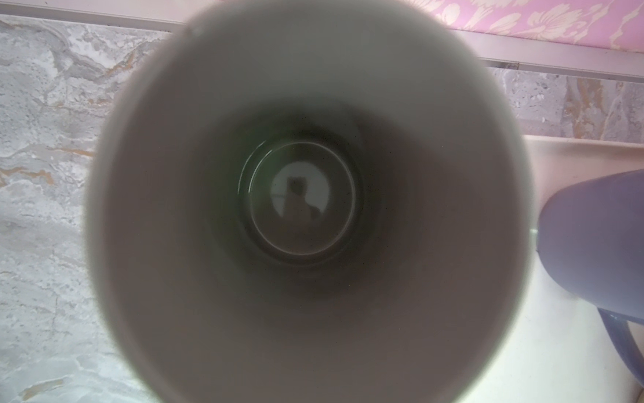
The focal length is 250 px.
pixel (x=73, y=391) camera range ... 14.6cm
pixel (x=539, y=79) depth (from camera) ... 19.2cm
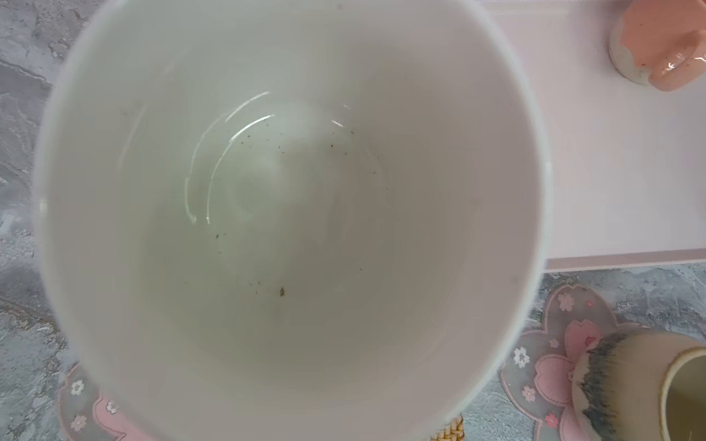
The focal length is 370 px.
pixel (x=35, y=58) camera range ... 32.9cm
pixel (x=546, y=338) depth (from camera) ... 34.2cm
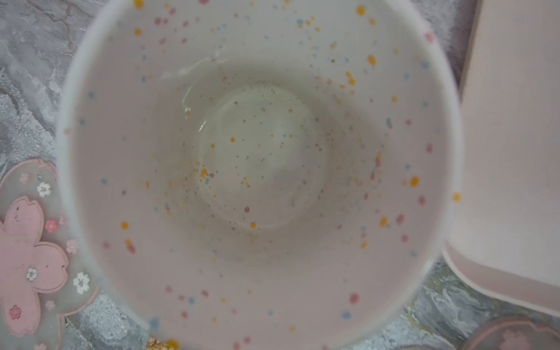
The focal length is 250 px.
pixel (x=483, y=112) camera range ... 15.9cm
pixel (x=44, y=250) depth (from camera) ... 19.2cm
